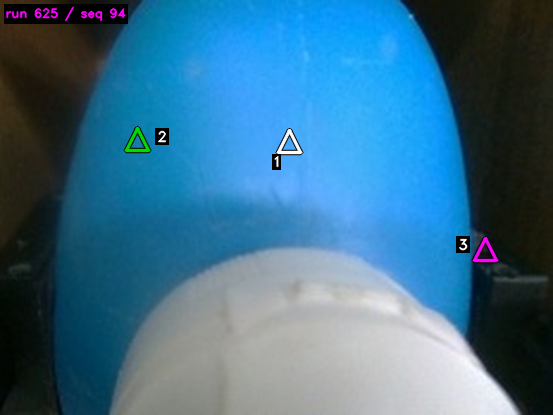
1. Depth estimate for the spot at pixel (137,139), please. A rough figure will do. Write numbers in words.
seven centimetres
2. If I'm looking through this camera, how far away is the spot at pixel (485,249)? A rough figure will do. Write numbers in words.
nine centimetres
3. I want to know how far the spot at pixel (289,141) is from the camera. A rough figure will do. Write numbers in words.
seven centimetres
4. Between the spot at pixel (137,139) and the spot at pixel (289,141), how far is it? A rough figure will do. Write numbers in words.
two centimetres
